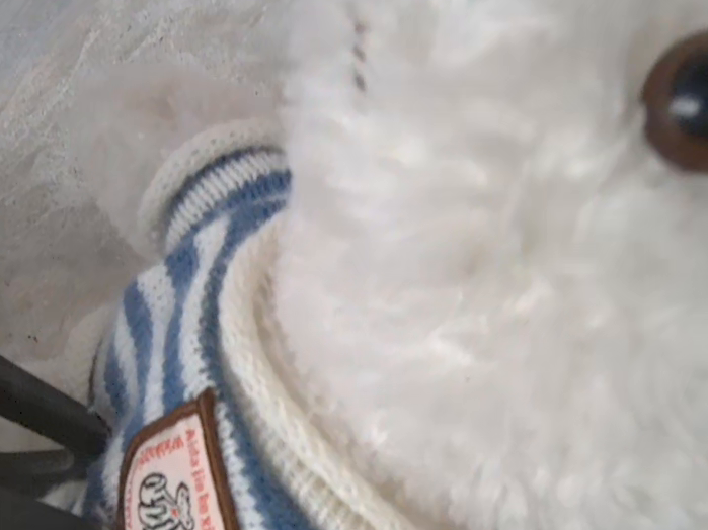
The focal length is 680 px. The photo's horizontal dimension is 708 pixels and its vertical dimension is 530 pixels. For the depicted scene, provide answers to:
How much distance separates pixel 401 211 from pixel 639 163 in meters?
0.030

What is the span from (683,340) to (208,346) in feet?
0.258

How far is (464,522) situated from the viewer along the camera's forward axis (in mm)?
104

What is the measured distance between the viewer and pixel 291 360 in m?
0.116

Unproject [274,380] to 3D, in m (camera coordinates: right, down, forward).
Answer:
(-0.014, 0.019, 0.115)

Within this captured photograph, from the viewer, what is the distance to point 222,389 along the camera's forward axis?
0.119 meters

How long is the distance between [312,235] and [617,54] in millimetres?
48

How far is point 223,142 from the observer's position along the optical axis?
0.169 m

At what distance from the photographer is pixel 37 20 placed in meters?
0.471

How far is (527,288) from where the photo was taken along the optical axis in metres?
0.092

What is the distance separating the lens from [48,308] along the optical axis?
0.324m

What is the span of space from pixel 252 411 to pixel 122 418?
0.157 ft

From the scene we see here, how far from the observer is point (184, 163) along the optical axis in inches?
6.67

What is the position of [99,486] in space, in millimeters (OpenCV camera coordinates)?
(-56, 45, 141)

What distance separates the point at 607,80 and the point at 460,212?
0.022 m

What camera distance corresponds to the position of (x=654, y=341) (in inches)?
3.36

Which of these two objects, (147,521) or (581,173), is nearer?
(581,173)

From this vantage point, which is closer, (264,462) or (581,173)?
(581,173)

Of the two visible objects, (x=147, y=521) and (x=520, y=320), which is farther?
(x=147, y=521)

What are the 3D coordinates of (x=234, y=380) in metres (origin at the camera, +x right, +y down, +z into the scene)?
(-0.021, 0.020, 0.119)
